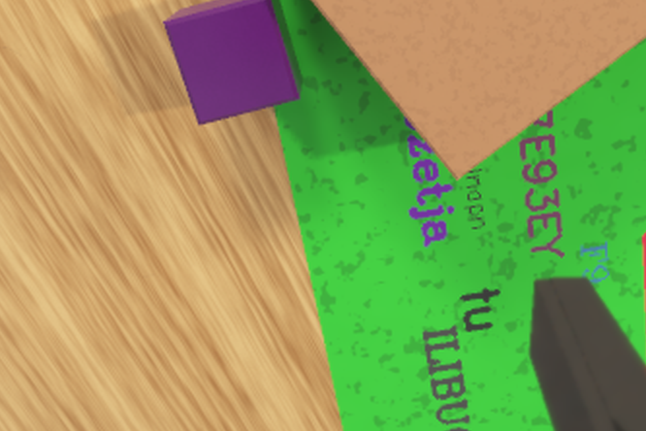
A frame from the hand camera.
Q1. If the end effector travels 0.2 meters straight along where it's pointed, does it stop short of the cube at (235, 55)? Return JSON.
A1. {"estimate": false}

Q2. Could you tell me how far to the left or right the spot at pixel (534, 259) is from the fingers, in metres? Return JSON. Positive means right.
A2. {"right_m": 0.079}

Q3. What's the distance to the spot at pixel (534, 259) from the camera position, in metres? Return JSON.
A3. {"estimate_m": 0.260}

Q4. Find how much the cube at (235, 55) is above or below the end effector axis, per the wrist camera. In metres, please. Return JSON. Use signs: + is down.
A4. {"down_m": -0.014}

